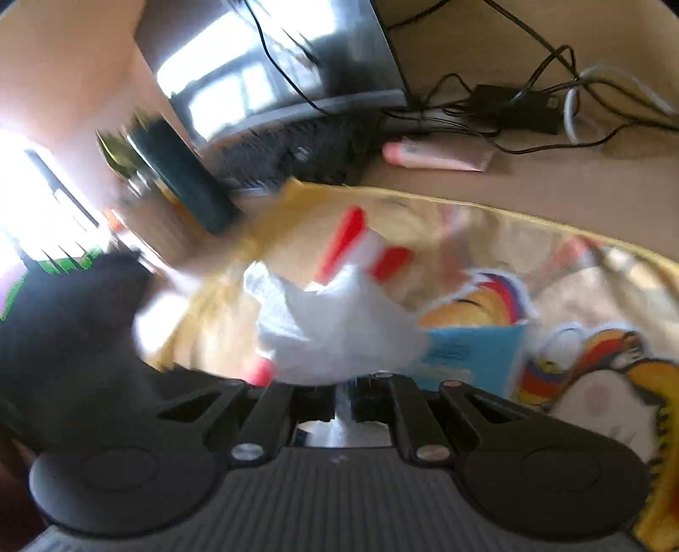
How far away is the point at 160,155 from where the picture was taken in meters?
0.361

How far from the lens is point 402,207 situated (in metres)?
0.299

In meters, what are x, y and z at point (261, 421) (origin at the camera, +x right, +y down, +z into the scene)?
(-0.018, 0.033, 0.068)

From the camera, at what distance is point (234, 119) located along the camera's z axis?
501 mm

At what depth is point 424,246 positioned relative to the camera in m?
0.253

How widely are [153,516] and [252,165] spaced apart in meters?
0.527

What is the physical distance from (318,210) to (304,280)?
106 mm

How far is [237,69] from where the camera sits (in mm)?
386

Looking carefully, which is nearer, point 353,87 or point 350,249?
point 350,249

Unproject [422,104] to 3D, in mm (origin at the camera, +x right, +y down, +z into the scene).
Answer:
(113, -242, 369)

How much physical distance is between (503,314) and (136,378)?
0.701 ft

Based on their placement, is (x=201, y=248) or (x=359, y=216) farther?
(x=201, y=248)

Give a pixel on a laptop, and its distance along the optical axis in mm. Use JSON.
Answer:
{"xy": [276, 85], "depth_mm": 363}

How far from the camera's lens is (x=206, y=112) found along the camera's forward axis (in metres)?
0.551

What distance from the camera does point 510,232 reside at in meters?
0.221

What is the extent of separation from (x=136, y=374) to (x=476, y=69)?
1.486 ft

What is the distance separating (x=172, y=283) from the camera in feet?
1.482

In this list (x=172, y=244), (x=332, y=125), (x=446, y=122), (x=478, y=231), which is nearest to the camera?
(x=478, y=231)
